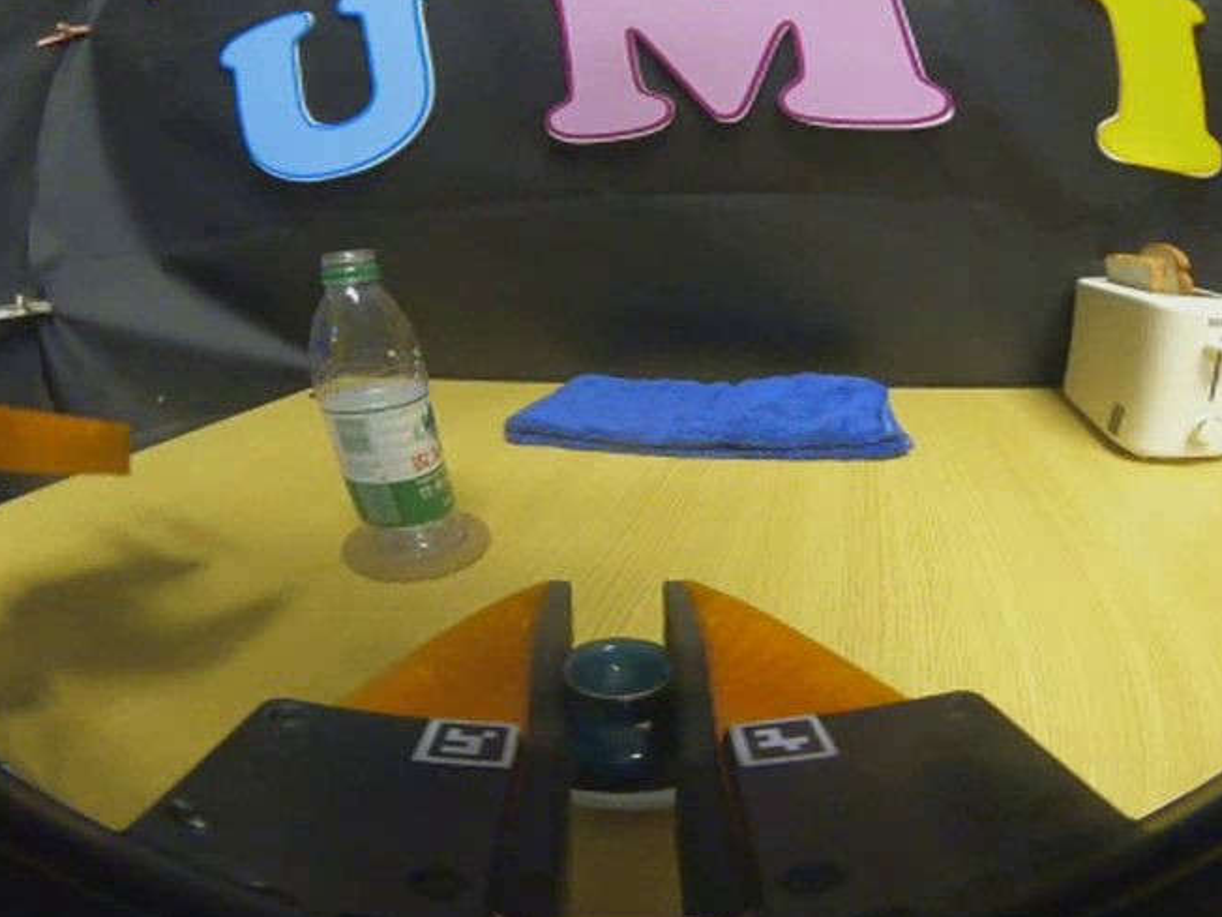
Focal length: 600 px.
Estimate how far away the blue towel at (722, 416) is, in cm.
56.0
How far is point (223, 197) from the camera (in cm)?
68.7
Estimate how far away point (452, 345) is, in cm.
72.1
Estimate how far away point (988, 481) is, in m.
0.381
